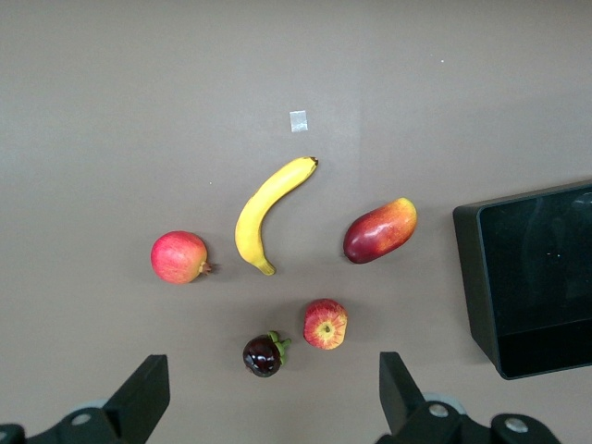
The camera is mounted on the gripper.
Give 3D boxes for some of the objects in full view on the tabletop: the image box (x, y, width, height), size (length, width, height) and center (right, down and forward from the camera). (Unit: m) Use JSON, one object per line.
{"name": "red apple", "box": [151, 231, 60, 53], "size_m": [0.073, 0.071, 0.064], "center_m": [-0.165, 0.048, 0.529]}

